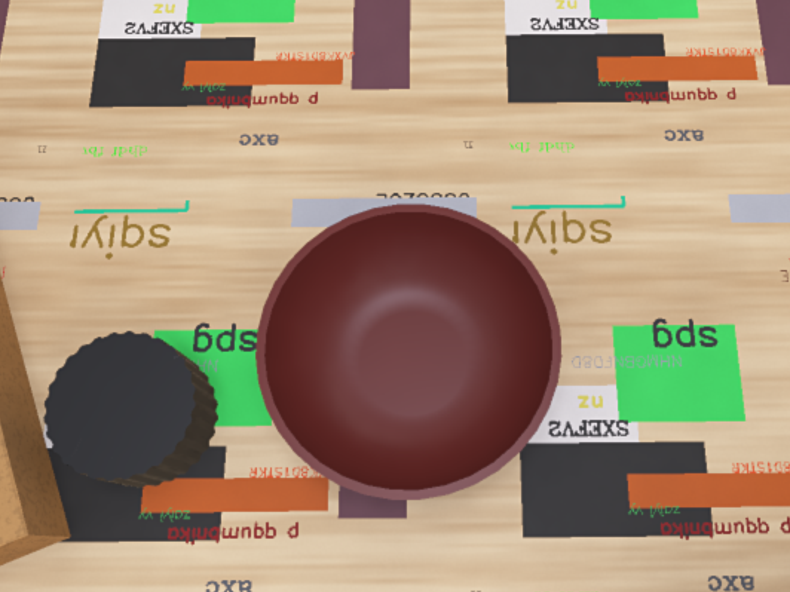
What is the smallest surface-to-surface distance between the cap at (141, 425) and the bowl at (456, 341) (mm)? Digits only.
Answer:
22
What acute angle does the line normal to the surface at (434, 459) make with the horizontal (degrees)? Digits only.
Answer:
45
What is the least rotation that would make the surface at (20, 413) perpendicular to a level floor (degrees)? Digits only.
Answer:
0
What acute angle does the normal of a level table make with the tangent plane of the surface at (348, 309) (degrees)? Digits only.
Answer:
59
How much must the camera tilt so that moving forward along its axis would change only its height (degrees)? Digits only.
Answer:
19
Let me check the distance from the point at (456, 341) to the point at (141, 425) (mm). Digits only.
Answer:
111
